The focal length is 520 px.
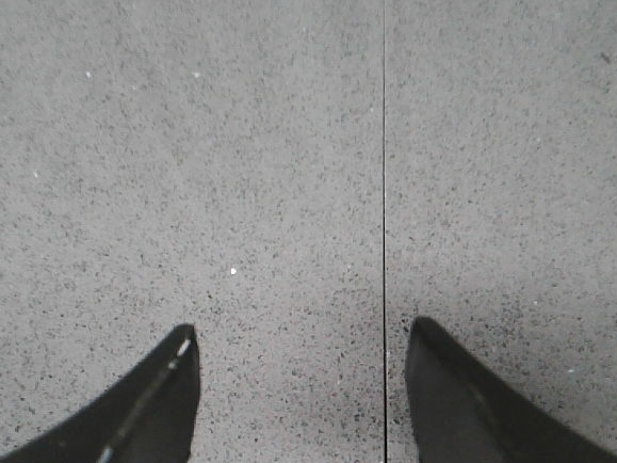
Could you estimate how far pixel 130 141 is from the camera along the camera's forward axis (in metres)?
0.416

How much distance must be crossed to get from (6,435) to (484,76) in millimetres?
420

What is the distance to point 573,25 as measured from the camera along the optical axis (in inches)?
16.60

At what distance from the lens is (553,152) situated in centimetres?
38.0

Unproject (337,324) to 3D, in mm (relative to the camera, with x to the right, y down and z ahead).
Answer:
(19, 61, 346)

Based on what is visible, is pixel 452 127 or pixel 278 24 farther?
pixel 278 24

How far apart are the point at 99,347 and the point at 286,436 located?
138 mm

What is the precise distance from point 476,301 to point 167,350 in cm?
28.1

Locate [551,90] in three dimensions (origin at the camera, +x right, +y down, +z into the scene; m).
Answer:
(0.184, -0.107, 0.400)

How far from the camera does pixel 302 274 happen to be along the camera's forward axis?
36.1 cm

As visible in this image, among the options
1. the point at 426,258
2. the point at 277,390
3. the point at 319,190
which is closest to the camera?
the point at 277,390

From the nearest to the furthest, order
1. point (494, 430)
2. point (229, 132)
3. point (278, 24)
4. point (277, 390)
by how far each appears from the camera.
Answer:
point (494, 430) < point (277, 390) < point (229, 132) < point (278, 24)

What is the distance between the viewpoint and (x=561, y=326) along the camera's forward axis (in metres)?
0.333

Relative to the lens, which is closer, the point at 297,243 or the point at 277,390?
the point at 277,390

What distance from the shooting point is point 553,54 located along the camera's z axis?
0.412 metres

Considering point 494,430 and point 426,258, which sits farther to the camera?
point 426,258

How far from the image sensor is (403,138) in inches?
15.57

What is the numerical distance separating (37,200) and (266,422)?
242 millimetres

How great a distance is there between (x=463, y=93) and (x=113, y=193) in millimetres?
279

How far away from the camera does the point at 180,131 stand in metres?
0.416

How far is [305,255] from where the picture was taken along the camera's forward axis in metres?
0.366

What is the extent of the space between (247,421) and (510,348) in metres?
0.169

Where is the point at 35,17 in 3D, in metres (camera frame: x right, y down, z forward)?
(-0.250, -0.196, 0.477)
